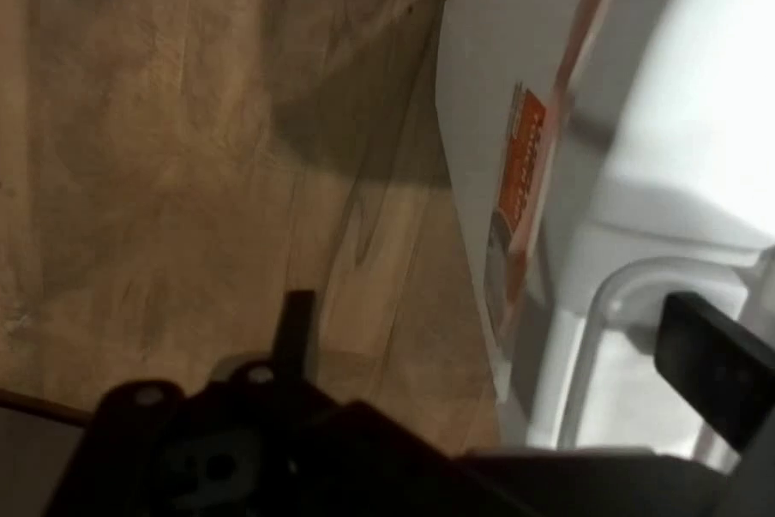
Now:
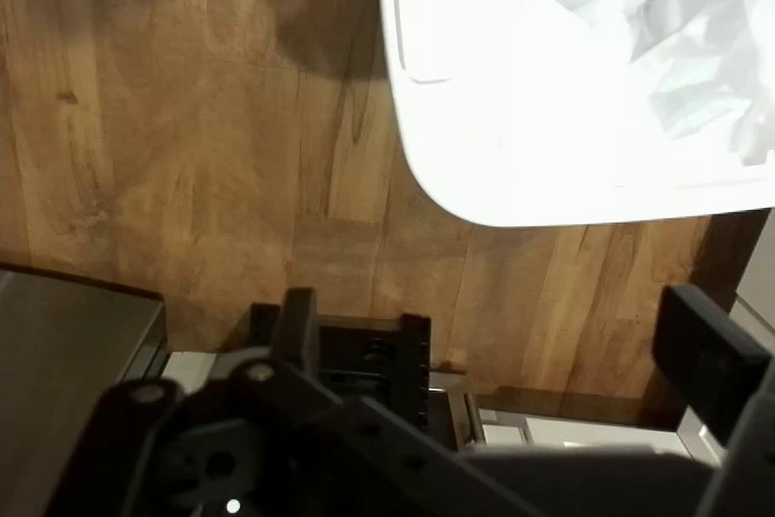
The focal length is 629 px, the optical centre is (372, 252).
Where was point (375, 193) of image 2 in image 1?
[376, 322]
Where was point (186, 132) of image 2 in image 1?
[142, 233]
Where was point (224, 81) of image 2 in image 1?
[197, 177]
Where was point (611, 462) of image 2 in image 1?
on the gripper
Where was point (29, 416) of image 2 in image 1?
out of view
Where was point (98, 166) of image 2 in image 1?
[23, 264]
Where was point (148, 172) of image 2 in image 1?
[90, 276]
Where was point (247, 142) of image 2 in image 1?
[220, 252]
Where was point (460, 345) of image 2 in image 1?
hidden
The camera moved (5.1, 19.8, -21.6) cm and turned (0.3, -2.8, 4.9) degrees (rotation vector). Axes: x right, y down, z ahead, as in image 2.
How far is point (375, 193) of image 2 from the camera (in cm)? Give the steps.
Same point in image 1: (376, 322)
Lens distortion: small
Corrected for the turn = (376, 322) rotated by (-0.3, 2.8, -4.9) degrees = (413, 324)
Disparity in y = 324 − 193 = 131 px
Pixels from centre = 324 − 252 = 72 px
Depth = (focal length × move down − pixels from centre × move ahead) ÷ disparity = (629 × 19.8 − 72 × (-21.6)) ÷ 131 = (12454.2 − (-1555.2)) ÷ 131 = 14009.4 ÷ 131 = 106.9 cm
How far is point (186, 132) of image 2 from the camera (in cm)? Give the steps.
Same point in image 1: (142, 233)
Lens distortion: small
Corrected for the turn = (142, 233) rotated by (-0.3, 2.8, -4.9) degrees = (176, 255)
Disparity in y = 255 − 132 = 123 px
Pixels from centre = 255 − 252 = 3 px
Depth = (focal length × move down − pixels from centre × move ahead) ÷ disparity = (629 × 19.8 − 3 × (-21.6)) ÷ 123 = (12454.2 − (-64.8)) ÷ 123 = 12519 ÷ 123 = 101.8 cm
